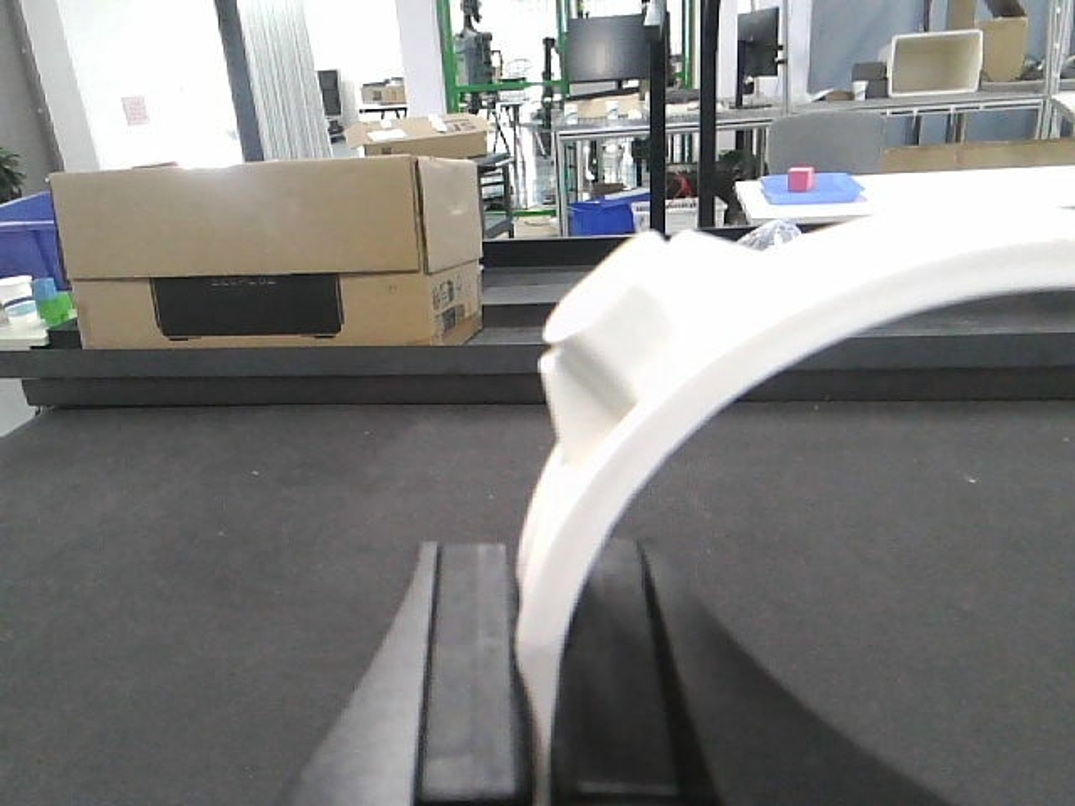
<question>Longest side of the box at <256, 252> — how long in feet?</question>
<answer>About 1.6 feet</answer>
<question>Would you mind estimating how wide the box at <256, 252> is in feet?</question>
<answer>About 0.7 feet</answer>
<question>How far does the blue bin at <39, 251> lie from the point of view of this shot in feet?</question>
<answer>About 5.3 feet</answer>
<question>From where this photo was taken, how far away is the box at <256, 252> in feet?</question>
<answer>About 3.2 feet</answer>
